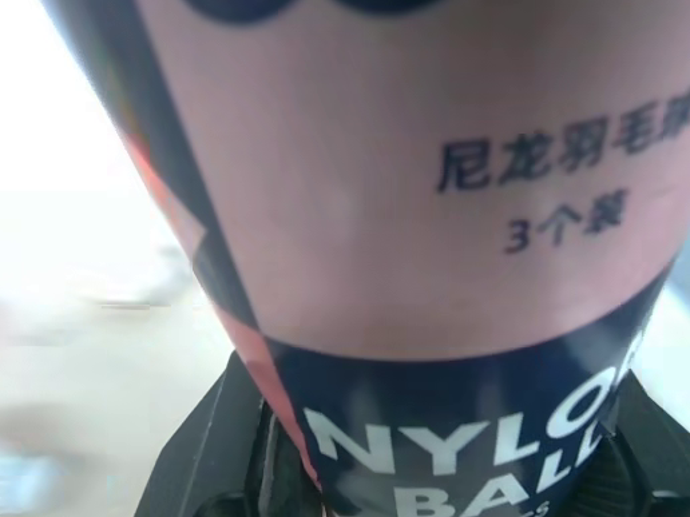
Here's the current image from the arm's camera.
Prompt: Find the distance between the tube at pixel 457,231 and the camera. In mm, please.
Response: 38

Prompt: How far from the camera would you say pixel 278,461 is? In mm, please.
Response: 60

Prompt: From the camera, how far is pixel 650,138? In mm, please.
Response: 36

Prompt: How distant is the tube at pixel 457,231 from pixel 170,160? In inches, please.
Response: 0.9

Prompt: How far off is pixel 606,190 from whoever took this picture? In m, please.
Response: 0.037

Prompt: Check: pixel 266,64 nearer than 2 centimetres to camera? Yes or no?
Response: No

